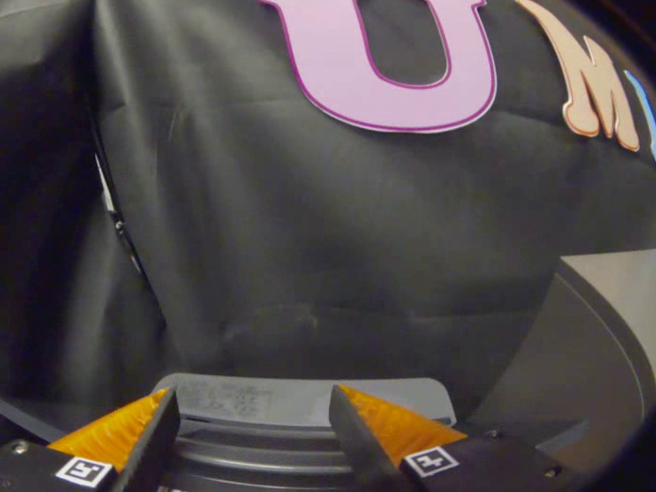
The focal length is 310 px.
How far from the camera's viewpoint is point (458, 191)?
27.8cm

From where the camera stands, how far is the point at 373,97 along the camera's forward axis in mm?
239

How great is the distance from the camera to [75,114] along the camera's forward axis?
0.691 ft

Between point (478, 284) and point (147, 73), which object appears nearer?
point (147, 73)

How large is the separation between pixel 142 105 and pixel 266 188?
0.156 metres

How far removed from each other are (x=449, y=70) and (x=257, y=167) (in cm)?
21.3

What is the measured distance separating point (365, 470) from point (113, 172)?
13.07 inches

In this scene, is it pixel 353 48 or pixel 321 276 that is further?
pixel 321 276

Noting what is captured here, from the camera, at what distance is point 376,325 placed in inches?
13.42

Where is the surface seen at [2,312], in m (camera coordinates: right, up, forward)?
(-0.318, -0.071, 0.170)

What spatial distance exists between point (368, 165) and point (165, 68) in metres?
0.218

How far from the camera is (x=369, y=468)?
0.077 meters

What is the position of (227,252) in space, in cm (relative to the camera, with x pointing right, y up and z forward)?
(-10.2, -0.7, 30.4)

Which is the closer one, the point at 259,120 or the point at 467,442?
the point at 467,442

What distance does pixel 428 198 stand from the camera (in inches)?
11.17

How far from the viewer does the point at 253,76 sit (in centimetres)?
23.2

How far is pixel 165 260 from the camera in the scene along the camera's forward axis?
29.7 centimetres

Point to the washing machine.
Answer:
(258, 465)
